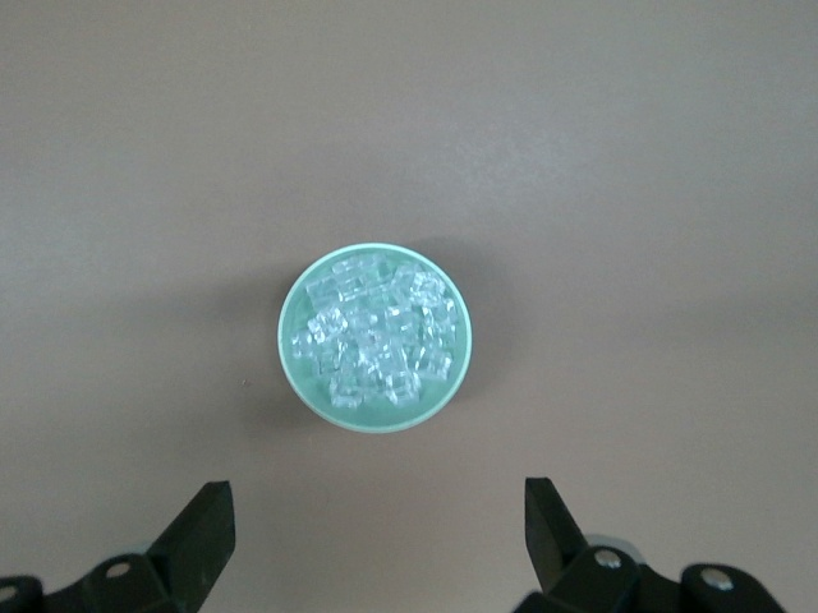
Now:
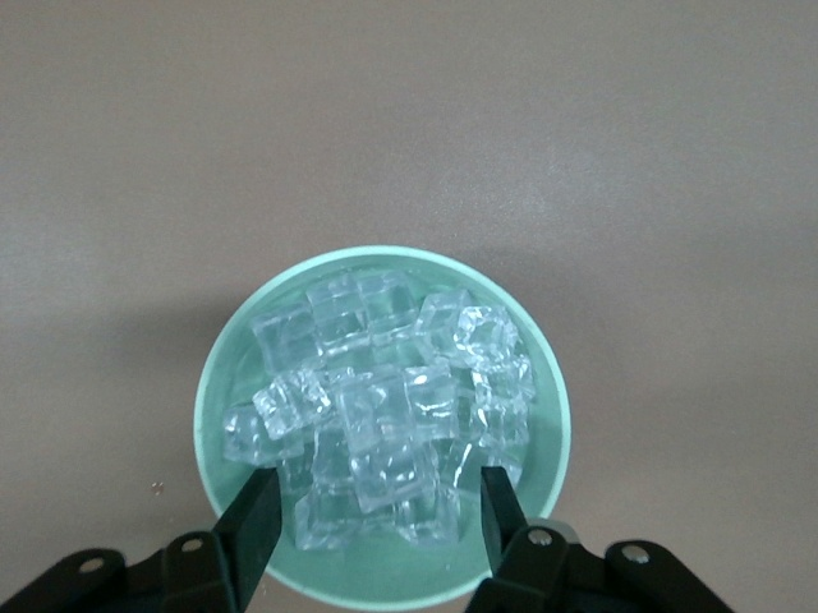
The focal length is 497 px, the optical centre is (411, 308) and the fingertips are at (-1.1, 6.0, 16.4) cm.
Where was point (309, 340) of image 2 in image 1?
[335, 292]
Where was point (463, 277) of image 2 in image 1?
[414, 257]
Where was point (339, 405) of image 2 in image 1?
[352, 326]
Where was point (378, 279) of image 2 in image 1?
[371, 258]
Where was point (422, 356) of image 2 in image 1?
[396, 300]
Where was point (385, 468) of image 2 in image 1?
[378, 360]
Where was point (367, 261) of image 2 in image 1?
[363, 250]
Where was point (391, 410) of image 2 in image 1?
[380, 328]
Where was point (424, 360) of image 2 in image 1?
[397, 302]
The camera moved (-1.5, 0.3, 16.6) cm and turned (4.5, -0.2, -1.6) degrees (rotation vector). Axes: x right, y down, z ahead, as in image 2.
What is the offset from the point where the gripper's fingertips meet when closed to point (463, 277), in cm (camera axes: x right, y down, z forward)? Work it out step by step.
Match in image 1: (414, 257)
Lens distortion: small
With the camera's turn undone = (414, 257) rotated by (-4.5, 0.2, 1.6) degrees = (417, 296)
Parallax in x = 417 - 463 = -46 px
Pixels from centre = 417 - 411 = 6 px
Depth = (focal length * move right - pixels from centre * move ahead) / parallax = (497 * (-1.5) - 6 * 16.6) / (-46) = (-745.5 - 99.6) / (-46) = -845.1 / (-46) = 18.4 cm
Right of the camera = (x - centre x) * depth / focal length = (463 - 411) * 18.4 / 497 = 1.9 cm
Down from the camera = (y - centre y) * depth / focal length = (277 - 308) * 18.4 / 497 = -1.1 cm
From the fingertips = (right, down, depth) - fingertips = (1.9, -1.1, 18.4) - (-1.1, 6.0, 16.4) = (3.0, -7.1, 2.0) cm
Between the fingers? no
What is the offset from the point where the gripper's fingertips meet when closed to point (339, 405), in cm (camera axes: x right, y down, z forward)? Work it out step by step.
Match in image 1: (352, 326)
Lens distortion: small
With the camera's turn undone = (352, 326) rotated by (-4.5, 0.2, 1.6) degrees = (352, 364)
Parallax in y = 364 - 405 = -41 px
Pixels from centre = 364 - 308 = 56 px
Depth = (focal length * move down - pixels from centre * move ahead) / parallax = (497 * 0.3 - 56 * 16.6) / (-41) = (149.1 - 929.6) / (-41) = -780.5 / (-41) = 19.0 cm
Right of the camera = (x - centre x) * depth / focal length = (339 - 411) * 19.0 / 497 = -2.8 cm
Down from the camera = (y - centre y) * depth / focal length = (405 - 308) * 19.0 / 497 = 3.7 cm
From the fingertips = (right, down, depth) - fingertips = (-2.8, 3.7, 19.0) - (-1.1, 6.0, 16.4) = (-1.7, -2.3, 2.6) cm
Between the fingers? no
